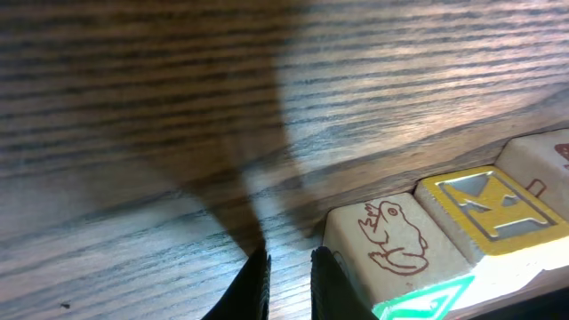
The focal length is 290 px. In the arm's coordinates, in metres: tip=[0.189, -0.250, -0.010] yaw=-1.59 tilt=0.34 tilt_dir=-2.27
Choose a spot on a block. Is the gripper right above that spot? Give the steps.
Block: pixel (499, 223)
Going straight down, the gripper lands at: (279, 252)
Gap right in the picture ~ 0.058 m
Gap up in the picture ~ 0.024 m
Picture right, in the arm's axes = (cos(yaw), sin(yaw)) = (cos(-1.59), sin(-1.59)) = (-0.019, -1.000)
Picture up, in the arm's axes = (-sin(yaw), cos(yaw)) = (1.000, -0.019)
Move = gap right * picture right + gap up * picture up = 0.058 * (-0.019, -1.000) + 0.024 * (1.000, -0.019) = (0.023, -0.058) m
New position = tip + move = (0.189, -0.250) + (0.023, -0.058) = (0.212, -0.308) m
Length of the move = sqrt(0.023**2 + (-0.058)**2) = 0.062 m
Lined up (within 0.02 m)? 0.062 >= 0.02, so no
